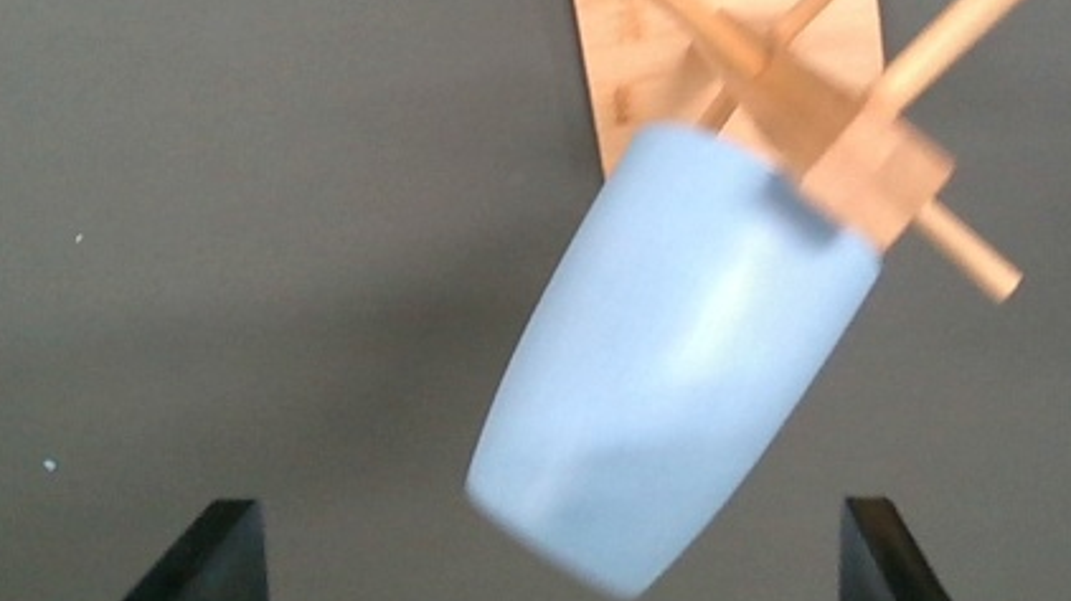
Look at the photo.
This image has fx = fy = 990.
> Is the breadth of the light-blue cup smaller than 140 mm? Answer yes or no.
Yes
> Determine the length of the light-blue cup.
106 mm
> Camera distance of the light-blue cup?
232 mm
